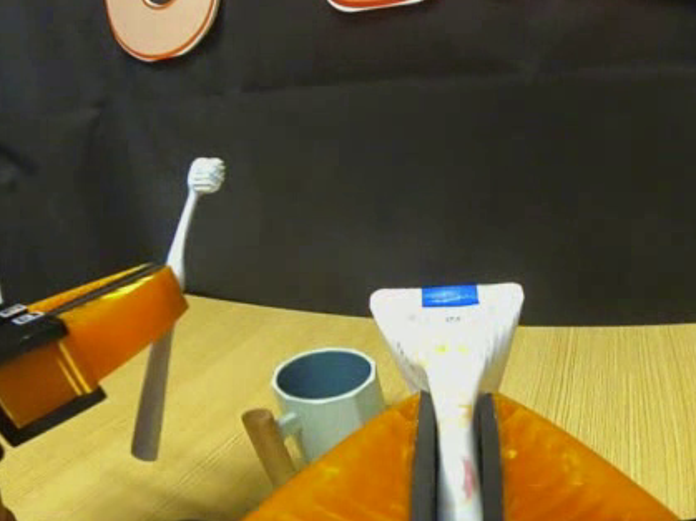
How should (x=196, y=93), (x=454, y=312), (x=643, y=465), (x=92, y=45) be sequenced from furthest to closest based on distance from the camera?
(x=92, y=45), (x=196, y=93), (x=643, y=465), (x=454, y=312)

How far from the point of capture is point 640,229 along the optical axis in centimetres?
41.6

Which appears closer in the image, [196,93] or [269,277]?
[196,93]

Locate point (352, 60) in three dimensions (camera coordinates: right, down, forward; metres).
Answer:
(0.000, -0.207, 0.457)

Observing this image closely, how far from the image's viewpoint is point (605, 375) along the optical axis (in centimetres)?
41.9

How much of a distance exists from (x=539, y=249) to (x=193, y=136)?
0.427 meters

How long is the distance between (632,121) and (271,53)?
1.166ft

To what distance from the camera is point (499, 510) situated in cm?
8.8

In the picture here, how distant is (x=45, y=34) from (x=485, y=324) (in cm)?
84.1

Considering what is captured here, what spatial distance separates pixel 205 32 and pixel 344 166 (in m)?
0.239

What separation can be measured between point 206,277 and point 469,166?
438 mm

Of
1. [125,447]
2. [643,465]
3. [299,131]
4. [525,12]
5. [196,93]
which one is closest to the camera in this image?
[643,465]

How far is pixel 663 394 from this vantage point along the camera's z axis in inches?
14.59

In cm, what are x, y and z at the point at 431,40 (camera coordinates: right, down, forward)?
(6.6, -21.0, 41.0)

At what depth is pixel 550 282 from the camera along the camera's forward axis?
1.606 feet

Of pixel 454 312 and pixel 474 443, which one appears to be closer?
pixel 474 443

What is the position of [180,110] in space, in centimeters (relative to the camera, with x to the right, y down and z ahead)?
(-21.3, -19.8, 60.9)

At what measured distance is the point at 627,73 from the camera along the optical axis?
13.61 inches

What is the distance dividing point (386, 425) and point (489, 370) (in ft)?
0.117

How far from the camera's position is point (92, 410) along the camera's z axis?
0.494 metres

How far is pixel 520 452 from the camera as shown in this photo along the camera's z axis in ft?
0.362

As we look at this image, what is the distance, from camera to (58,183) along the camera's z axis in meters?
0.777

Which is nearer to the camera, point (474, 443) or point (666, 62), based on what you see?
point (474, 443)
